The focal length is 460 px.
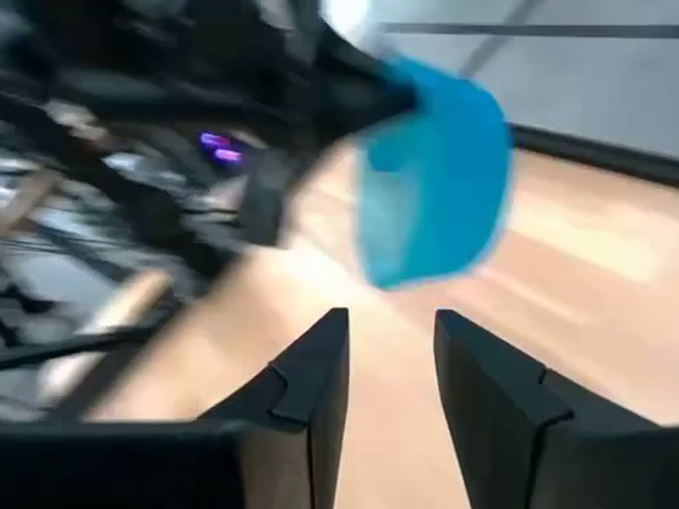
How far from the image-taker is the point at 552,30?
2.078 meters

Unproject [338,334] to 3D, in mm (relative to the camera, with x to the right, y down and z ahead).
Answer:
(0, 15, 89)

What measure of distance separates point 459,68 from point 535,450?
250.7cm

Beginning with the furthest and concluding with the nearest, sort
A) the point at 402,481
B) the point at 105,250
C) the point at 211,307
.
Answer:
1. the point at 105,250
2. the point at 211,307
3. the point at 402,481

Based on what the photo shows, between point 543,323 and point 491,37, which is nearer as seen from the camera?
point 543,323

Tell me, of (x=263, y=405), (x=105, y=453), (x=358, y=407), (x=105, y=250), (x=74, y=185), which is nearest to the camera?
(x=105, y=453)

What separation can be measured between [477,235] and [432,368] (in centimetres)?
24.8

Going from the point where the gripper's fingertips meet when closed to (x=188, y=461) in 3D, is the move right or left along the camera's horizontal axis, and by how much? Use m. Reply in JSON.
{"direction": "left", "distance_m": 0.025}

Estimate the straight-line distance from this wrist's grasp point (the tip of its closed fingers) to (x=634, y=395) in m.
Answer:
0.315

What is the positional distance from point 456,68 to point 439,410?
2.256m

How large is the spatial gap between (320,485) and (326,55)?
0.702 ft

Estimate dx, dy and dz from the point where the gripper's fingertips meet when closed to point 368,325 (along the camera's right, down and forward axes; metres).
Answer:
(0.018, 0.059, 0.392)

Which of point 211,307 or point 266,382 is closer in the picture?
point 266,382

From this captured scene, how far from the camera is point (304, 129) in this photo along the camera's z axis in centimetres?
23.7

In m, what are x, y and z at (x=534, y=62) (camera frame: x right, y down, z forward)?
(0.876, -0.862, 2.029)

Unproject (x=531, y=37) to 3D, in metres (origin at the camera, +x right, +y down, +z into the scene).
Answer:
(0.911, -1.031, 2.140)

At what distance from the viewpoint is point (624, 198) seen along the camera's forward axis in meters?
0.422

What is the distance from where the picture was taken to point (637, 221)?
403 millimetres

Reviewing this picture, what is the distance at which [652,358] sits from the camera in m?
0.338

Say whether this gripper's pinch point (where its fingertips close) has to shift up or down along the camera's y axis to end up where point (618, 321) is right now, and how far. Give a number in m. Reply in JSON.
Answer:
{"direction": "down", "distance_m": 0.036}

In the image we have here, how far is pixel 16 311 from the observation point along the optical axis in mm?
2072

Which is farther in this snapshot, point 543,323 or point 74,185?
point 74,185

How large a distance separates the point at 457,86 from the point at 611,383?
0.266 m

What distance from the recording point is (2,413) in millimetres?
655

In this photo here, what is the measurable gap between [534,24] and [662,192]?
7.101ft

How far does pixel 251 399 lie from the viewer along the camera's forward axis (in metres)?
0.064

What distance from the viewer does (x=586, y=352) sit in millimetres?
366
